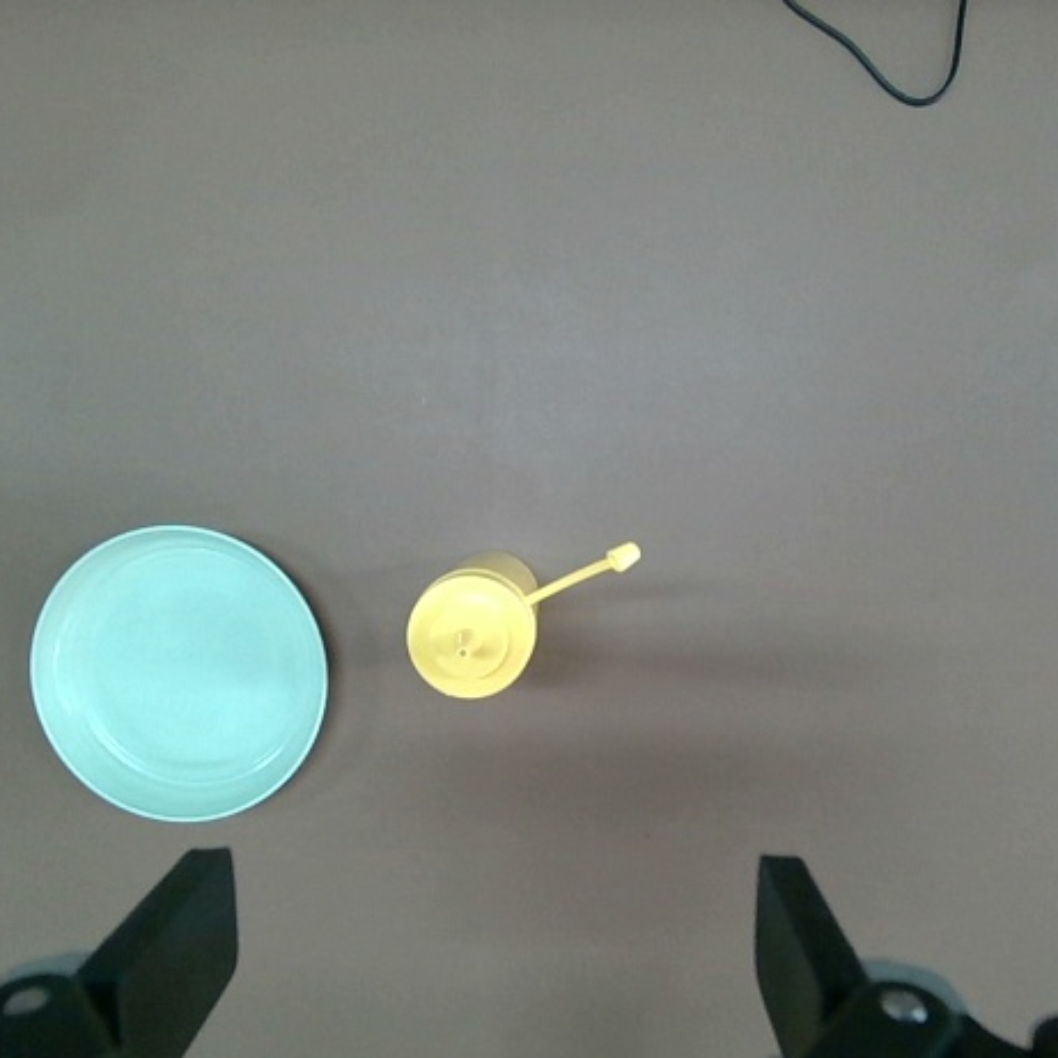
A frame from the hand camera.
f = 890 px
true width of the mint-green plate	7.8 in
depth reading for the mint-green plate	23.6 in
